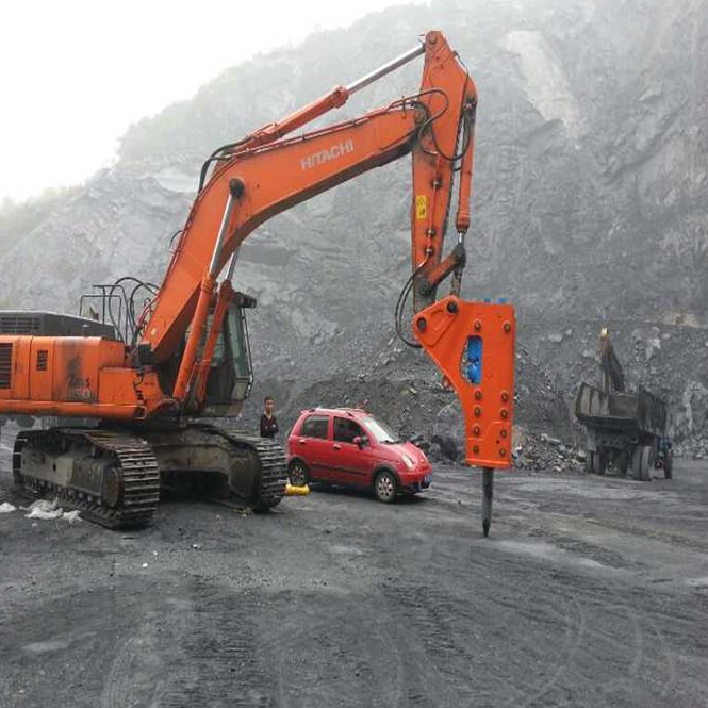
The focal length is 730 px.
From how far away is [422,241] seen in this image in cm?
856

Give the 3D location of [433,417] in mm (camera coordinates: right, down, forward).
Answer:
(2376, 1904, 21834)

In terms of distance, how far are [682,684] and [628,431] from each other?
15.4m

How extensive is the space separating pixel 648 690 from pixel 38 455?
9.14m

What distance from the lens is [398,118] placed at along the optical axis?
902cm

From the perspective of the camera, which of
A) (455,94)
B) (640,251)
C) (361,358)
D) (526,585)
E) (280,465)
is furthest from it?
(640,251)

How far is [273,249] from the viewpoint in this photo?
1470 inches

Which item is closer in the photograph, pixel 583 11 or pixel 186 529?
pixel 186 529

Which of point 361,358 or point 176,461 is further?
point 361,358

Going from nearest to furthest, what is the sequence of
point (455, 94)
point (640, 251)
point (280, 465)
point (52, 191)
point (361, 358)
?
1. point (455, 94)
2. point (280, 465)
3. point (361, 358)
4. point (640, 251)
5. point (52, 191)

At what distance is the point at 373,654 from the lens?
201 inches

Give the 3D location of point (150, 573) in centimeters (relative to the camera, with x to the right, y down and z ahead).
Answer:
(-198, 214, 707)

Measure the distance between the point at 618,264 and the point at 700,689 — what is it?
105 ft

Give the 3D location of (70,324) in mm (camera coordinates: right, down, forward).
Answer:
(-4740, -499, 12132)

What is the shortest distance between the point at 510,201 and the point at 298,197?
3096cm

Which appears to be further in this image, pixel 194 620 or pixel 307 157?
pixel 307 157

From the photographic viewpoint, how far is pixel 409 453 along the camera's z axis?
42.9 ft

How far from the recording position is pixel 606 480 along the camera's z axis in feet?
60.3

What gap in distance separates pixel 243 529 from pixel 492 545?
3144 mm

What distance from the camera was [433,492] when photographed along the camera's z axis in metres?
14.6

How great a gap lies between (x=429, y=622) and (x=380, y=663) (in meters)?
1.01

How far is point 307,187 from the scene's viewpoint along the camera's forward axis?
947cm

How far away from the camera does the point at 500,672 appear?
16.1 ft
